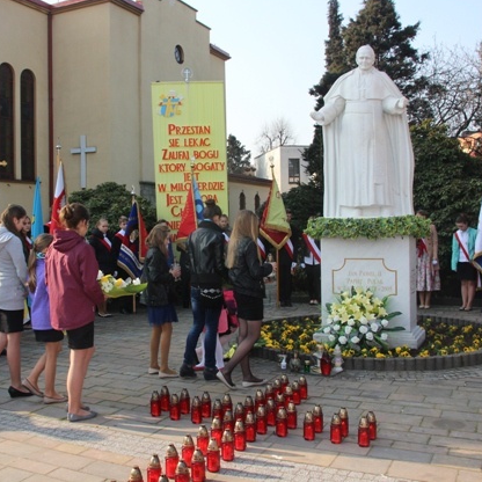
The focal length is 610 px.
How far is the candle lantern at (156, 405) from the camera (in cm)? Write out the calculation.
Endpoints: (155, 390), (155, 417)
Real span ≈ 23.4 cm
Span in pixels = 417 − 390 = 27 px
Distance = focal length × real span ÷ span in pixels = 610 × 23.4 ÷ 27 = 528.7 cm
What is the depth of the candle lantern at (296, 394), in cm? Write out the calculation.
Endpoints: (295, 381), (297, 404)
Real span ≈ 22.1 cm
Span in pixels = √((297 − 295)² + (404 − 381)²) = 23 px
Distance = focal length × real span ÷ span in pixels = 610 × 22.1 ÷ 23 = 586.1 cm
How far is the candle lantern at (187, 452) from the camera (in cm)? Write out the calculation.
Endpoints: (191, 435), (184, 462)
Real span ≈ 18.2 cm
Span in pixels = √((191 − 184)² + (462 − 435)²) = 28 px
Distance = focal length × real span ÷ span in pixels = 610 × 18.2 ÷ 28 = 396.5 cm
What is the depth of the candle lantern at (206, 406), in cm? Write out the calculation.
Endpoints: (206, 391), (206, 418)
Real span ≈ 22.8 cm
Span in pixels = 418 − 391 = 27 px
Distance = focal length × real span ÷ span in pixels = 610 × 22.8 ÷ 27 = 515.1 cm
